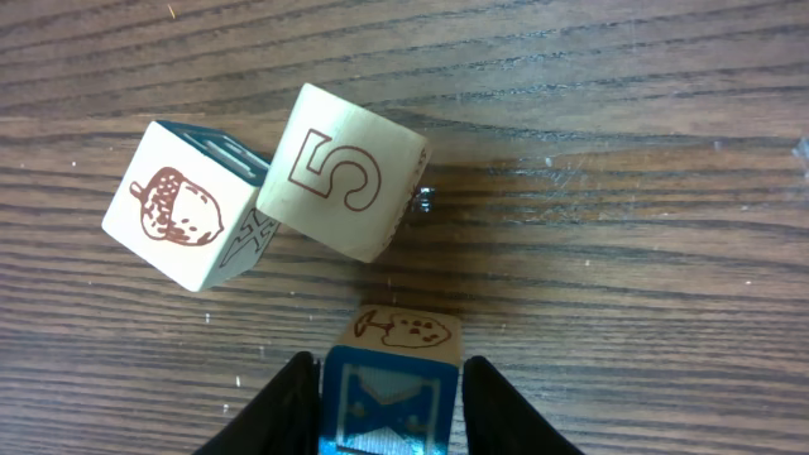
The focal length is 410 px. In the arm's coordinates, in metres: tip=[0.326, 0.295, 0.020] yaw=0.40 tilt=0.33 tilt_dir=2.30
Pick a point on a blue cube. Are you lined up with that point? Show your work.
Blue cube: pixel (387, 379)
Where the gripper would land: (400, 376)
Offset right in the picture ≈ -0.001 m
Offset up in the picture ≈ 0.004 m
Picture right, in the arm's axes = (cos(yaw), sin(yaw)) = (cos(0.40), sin(0.40)) = (0.921, 0.389)
Picture up, in the arm's axes = (-sin(yaw), cos(yaw)) = (-0.389, 0.921)
Move = offset right × picture right + offset up × picture up = -0.001 × (0.921, 0.389) + 0.004 × (-0.389, 0.921) = (-0.002, 0.003) m
Goal = tip + move = (0.326, 0.295) + (-0.002, 0.003) = (0.324, 0.298) m
Distance to move = √((-0.002)² + 0.003²) = 0.004 m
Lined up (within 0.02 m)? 0.004 < 0.02, so yes
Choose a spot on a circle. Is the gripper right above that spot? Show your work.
Circle: pixel (402, 331)
Where the gripper would land: (400, 376)
Offset right in the picture ≈ 0.000 m
Offset up in the picture ≈ 0.008 m
Picture right, in the arm's axes = (cos(yaw), sin(yaw)) = (cos(0.40), sin(0.40)) = (0.921, 0.389)
Picture up, in the arm's axes = (-sin(yaw), cos(yaw)) = (-0.389, 0.921)
Move = offset right × picture right + offset up × picture up = 0.000 × (0.921, 0.389) + 0.008 × (-0.389, 0.921) = (-0.003, 0.007) m
Goal = tip + move = (0.326, 0.295) + (-0.003, 0.007) = (0.323, 0.302) m
Distance to move = √((-0.003)² + 0.007²) = 0.008 m
Lined up (within 0.02 m)? 0.008 < 0.02, so yes
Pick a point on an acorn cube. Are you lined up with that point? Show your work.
Acorn cube: pixel (177, 215)
Where the gripper would land: (400, 376)
Offset right in the picture ≈ -0.052 m
Offset up in the picture ≈ 0.037 m
Picture right, in the arm's axes = (cos(yaw), sin(yaw)) = (cos(0.40), sin(0.40)) = (0.921, 0.389)
Picture up, in the arm's axes = (-sin(yaw), cos(yaw)) = (-0.389, 0.921)
Move = offset right × picture right + offset up × picture up = -0.052 × (0.921, 0.389) + 0.037 × (-0.389, 0.921) = (-0.062, 0.014) m
Goal = tip + move = (0.326, 0.295) + (-0.062, 0.014) = (0.264, 0.309) m
Distance to move = √((-0.062)² + 0.014²) = 0.064 m
Lined up (within 0.02 m)? 0.064 ≥ 0.02, so no
